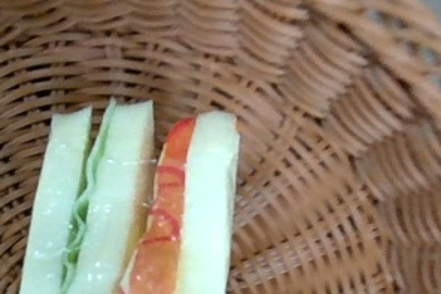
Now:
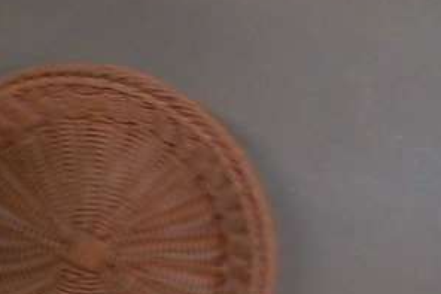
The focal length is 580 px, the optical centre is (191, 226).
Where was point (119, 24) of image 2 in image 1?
out of view
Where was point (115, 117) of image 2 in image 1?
[293, 92]
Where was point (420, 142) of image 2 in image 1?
out of view
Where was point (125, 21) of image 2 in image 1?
out of view
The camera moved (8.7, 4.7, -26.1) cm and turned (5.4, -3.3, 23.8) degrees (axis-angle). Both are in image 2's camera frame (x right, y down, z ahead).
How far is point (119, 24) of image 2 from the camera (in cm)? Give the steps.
In image 1: out of view, so can't triangulate
Depth by eye ~ 46.5 cm
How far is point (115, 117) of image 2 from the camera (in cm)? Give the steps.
In image 1: (293, 92)
Lens distortion: small
With the camera's turn undone = (293, 92) rotated by (-5.4, 3.3, -23.8) degrees = (273, 110)
Shift in x = 273 - 115 = 158 px
Pixels from centre = 273 - 191 = 82 px
Depth = (focal length * move right - pixels from centre * move ahead) / shift = (580 * 8.7 - 82 * (-26.1)) / 158 = (5046 - (-2140.2)) / 158 = 7186.2 / 158 = 45.5 cm
